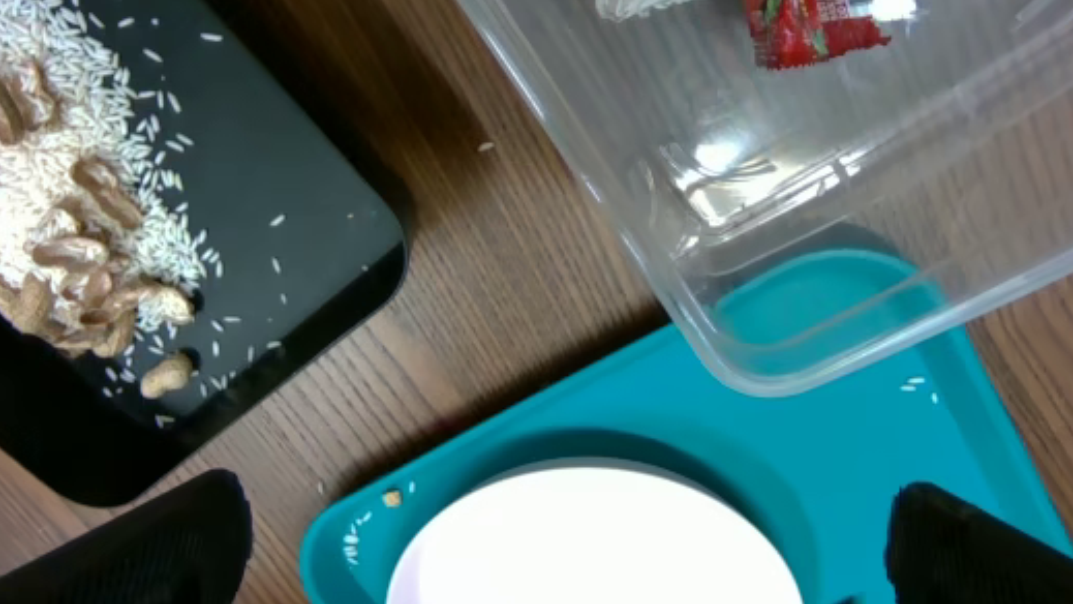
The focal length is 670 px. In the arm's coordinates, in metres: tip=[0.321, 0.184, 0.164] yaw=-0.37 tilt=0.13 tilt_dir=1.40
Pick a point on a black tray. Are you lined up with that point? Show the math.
Black tray: pixel (98, 443)
Going straight down, the gripper lands at: (580, 212)
Gap right in the image ~ -0.202 m
Gap up in the image ~ -0.099 m
Image right, in the arm's axes = (cos(yaw), sin(yaw)) = (cos(-0.37), sin(-0.37)) = (0.932, -0.362)
Image up, in the arm's axes = (-sin(yaw), cos(yaw)) = (0.362, 0.932)
Move = gap right * image right + gap up * image up = -0.202 * (0.932, -0.362) + (-0.099) * (0.362, 0.932) = (-0.224, -0.019) m
New position = tip + move = (0.321, 0.184) + (-0.224, -0.019) = (0.097, 0.165) m
Distance to move = sqrt((-0.224)**2 + (-0.019)**2) = 0.225 m
Lined up (within 0.02 m)? 0.225 >= 0.02, so no
